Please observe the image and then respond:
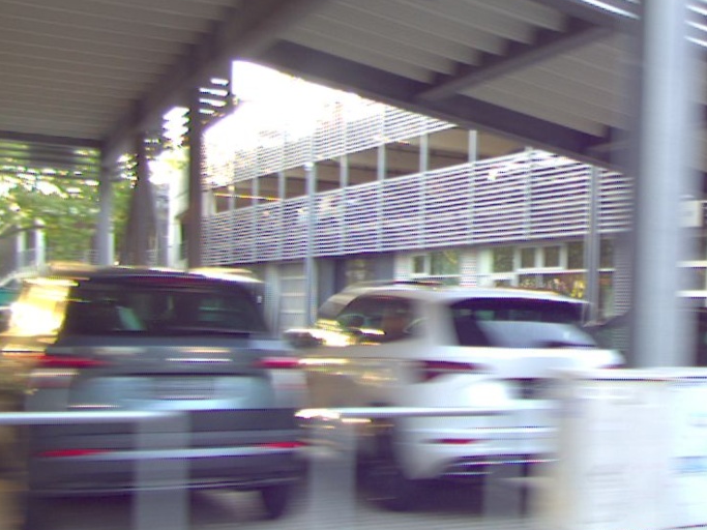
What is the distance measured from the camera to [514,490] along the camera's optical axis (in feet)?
25.0

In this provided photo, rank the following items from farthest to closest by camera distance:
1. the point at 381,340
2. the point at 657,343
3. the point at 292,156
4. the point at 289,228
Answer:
the point at 292,156 > the point at 289,228 > the point at 381,340 > the point at 657,343

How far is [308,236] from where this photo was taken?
36.8 m

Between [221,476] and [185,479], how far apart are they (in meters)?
0.21

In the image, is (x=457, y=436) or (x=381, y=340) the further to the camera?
(x=381, y=340)

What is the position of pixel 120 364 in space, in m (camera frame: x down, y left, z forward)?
(0.54, 1.27, 5.87)

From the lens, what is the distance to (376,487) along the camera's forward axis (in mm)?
7002

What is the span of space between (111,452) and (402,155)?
3314 centimetres

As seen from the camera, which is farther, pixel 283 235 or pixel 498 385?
pixel 283 235

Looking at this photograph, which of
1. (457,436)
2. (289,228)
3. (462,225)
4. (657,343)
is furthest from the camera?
(289,228)

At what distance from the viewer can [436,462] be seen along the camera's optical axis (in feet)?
21.3

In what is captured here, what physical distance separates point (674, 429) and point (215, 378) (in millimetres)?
2633

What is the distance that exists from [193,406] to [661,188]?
118 inches

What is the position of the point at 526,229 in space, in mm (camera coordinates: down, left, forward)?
(-874, -4358, 25516)

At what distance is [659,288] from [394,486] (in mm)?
2180

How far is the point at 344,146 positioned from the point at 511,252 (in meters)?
12.2

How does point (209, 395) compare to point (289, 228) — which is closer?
point (209, 395)

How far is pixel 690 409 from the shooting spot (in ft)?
16.5

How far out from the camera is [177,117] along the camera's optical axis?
19.3 metres

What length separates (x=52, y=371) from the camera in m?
6.00

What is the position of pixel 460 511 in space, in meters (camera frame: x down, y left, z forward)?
(1.61, -0.73, 6.82)

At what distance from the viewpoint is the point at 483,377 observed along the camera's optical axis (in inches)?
265

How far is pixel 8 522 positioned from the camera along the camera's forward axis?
19.6 ft
